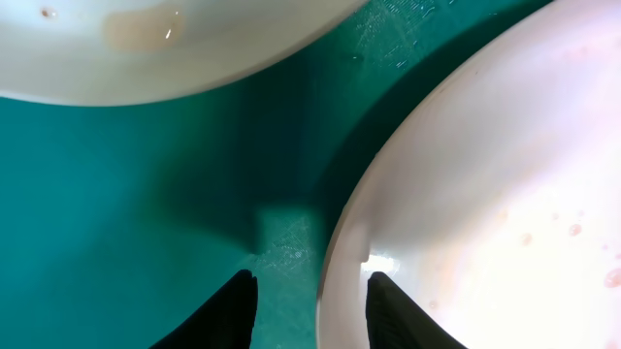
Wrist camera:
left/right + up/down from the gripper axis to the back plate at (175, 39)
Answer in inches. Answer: Left by 1.3 in; up by 2.7 in.
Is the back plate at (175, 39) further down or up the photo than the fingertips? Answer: Up.
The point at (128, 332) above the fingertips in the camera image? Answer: No.
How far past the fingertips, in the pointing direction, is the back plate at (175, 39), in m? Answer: 0.017 m.
